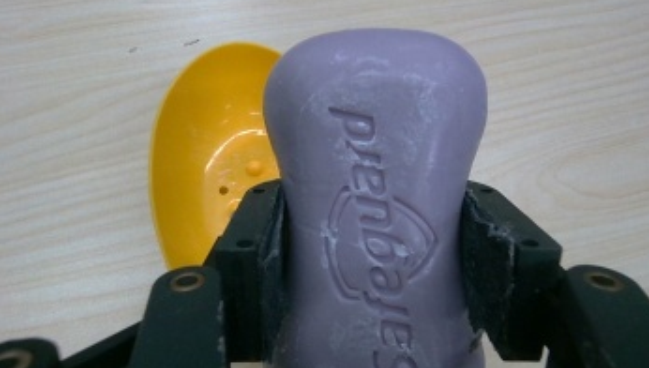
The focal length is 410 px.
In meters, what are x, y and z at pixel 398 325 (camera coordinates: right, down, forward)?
(0.014, 0.027, 0.077)

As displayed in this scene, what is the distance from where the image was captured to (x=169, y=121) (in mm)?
161

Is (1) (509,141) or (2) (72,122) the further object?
(1) (509,141)

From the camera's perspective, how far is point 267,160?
0.606 ft

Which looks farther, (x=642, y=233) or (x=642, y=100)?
(x=642, y=100)

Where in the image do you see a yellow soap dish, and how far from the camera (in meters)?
(205,162), 0.176 meters

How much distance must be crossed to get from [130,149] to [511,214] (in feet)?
0.62

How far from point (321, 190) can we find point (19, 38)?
0.24 metres

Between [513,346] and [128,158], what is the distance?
19.5 centimetres

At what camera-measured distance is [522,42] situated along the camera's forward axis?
0.27 metres

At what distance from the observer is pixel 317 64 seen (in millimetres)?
77

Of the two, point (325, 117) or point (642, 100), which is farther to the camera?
point (642, 100)

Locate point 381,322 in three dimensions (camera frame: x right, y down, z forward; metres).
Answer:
(0.011, 0.026, 0.077)

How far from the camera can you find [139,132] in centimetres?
21.4

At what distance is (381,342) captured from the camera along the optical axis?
0.251 ft

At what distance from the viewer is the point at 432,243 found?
79mm

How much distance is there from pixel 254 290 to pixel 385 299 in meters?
0.03

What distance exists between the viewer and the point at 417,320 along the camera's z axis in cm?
7.7
